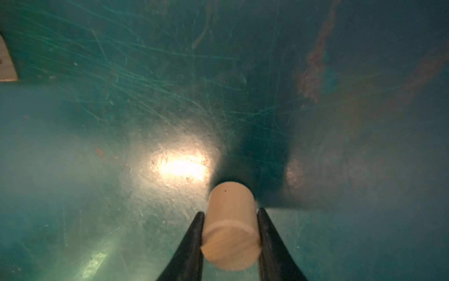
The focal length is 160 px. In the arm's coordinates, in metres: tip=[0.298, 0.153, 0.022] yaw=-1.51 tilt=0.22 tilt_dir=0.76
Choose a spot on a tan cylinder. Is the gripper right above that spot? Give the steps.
Tan cylinder: at (231, 237)
Going straight down, the gripper lands at: (223, 219)
Gap right in the image ≈ 0.007 m
Gap up in the image ≈ 0.010 m (measured parallel to the ground, though from here the point appears below the landing spot)
Image right, in the arm's axes = (cos(yaw), sin(yaw)) = (cos(-1.51), sin(-1.51)) = (0.061, -0.998)
Image up, in the arm's axes = (-sin(yaw), cos(yaw)) = (0.998, 0.061)
Move = gap right · image right + gap up · image up = 0.007 · (0.061, -0.998) + 0.010 · (0.998, 0.061) = (0.010, -0.006) m
Goal = tip + move = (0.298, 0.153) + (0.010, -0.006) = (0.308, 0.147) m
Distance to move = √(0.010² + (-0.006)²) = 0.012 m
Lined up (within 0.02 m)? 0.012 < 0.02, so yes
